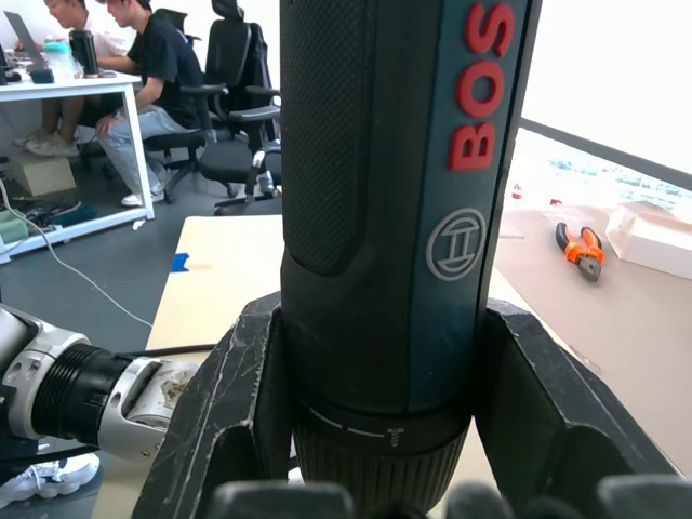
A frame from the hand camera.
### Give me the range from the camera to point (x=42, y=369).
A. 25 centimeters
B. 50 centimeters
C. 71 centimeters
D. 35 centimeters
A.

### Which is nearer to us in this shot, point (x=467, y=391) or point (x=563, y=250)?
A. point (x=563, y=250)
B. point (x=467, y=391)
B.

### What depth would a depth sensor at the camera report for point (x=301, y=175)?
A. 6 centimeters
B. 13 centimeters
C. 9 centimeters
D. 4 centimeters
A.

### How far is point (x=300, y=377) to point (x=42, y=369)?
A. 25 centimeters
B. 16 centimeters
A.

